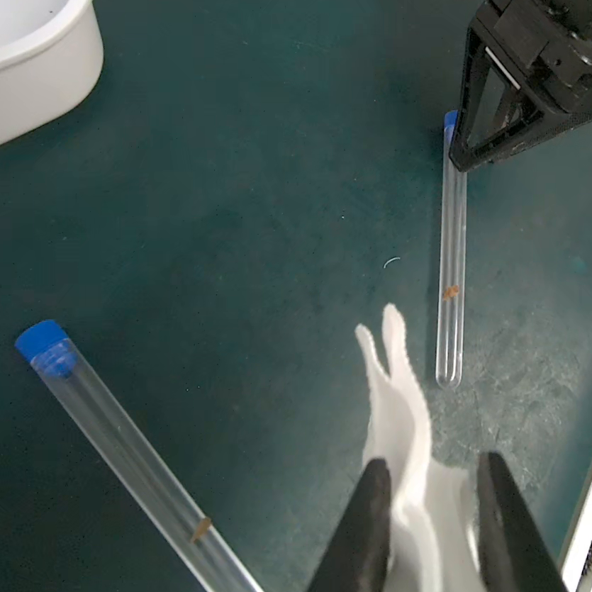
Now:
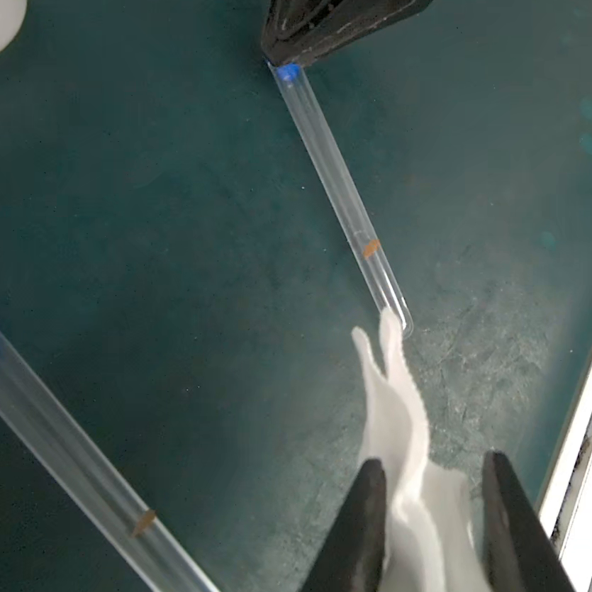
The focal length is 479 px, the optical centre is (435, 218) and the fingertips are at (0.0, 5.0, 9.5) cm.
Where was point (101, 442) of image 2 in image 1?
[164, 454]
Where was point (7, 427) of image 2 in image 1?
[85, 439]
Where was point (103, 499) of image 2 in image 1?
[166, 507]
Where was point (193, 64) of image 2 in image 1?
[246, 106]
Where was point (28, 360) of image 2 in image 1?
[103, 377]
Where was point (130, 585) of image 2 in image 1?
[189, 588]
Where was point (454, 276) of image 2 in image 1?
[486, 300]
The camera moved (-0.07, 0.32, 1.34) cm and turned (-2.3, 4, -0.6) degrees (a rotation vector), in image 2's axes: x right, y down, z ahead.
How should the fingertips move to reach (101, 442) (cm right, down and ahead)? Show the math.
In image 1: (164, 454)
Lens distortion: small, but non-square pixels can throw off triangulation
Depth by eye ≈ 18.9 cm
Right of the camera ≈ -13.2 cm
Down from the camera ≈ 8.3 cm
Offset = (right, down, depth) − fingertips = (-13.2, 8.3, 18.9) − (0.0, 5.0, 9.5) = (-13.2, 3.3, 9.4) cm
Would the fingertips close on that exact spot? no
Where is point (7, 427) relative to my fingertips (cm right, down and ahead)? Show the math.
In image 1: (85, 439)
Lens distortion: small
With the camera's turn undone = (85, 439) rotated by (2.3, -4, 0.6) degrees = (36, 424)
Disparity in x = 36 − 7 = 29 px
Pixels from centre = 36 − 435 = -399 px
Depth = (focal length × move right − pixels from centre × move ahead) / disparity = (479 × (-0.07) − (-399) × 1.34) / 29 = (-33.53 − (-534.66)) / 29 = 501.13 / 29 = 17.3 cm
Right of the camera ≈ -15.5 cm
Down from the camera ≈ 7.1 cm
Offset = (right, down, depth) − fingertips = (-15.5, 7.1, 17.3) − (0.0, 5.0, 9.5) = (-15.5, 2.1, 7.8) cm
Would the fingertips close on that exact spot? no
